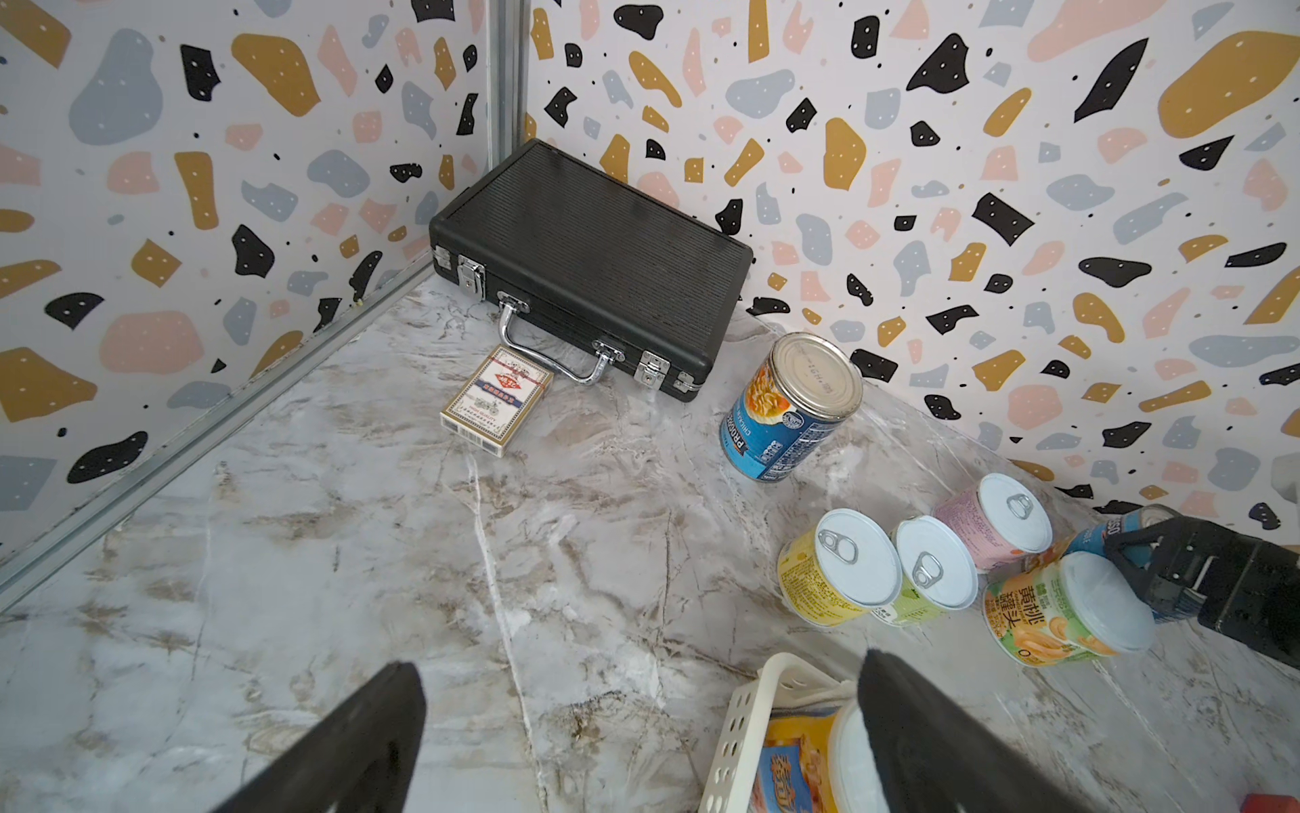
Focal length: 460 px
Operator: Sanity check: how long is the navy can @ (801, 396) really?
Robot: 0.136 m
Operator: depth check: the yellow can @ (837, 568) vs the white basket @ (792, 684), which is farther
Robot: the yellow can
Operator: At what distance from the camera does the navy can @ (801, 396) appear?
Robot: 0.365 m
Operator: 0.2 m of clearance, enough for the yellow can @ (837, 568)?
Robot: yep
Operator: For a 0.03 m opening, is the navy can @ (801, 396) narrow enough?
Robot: nope
